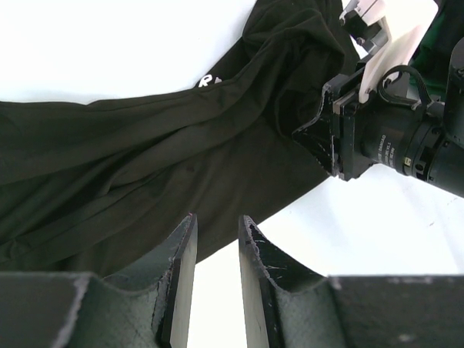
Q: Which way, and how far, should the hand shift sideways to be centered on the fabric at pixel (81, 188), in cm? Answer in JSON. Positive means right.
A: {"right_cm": -13.3}
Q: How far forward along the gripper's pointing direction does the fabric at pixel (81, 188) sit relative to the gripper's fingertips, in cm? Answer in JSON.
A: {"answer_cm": 10.4}
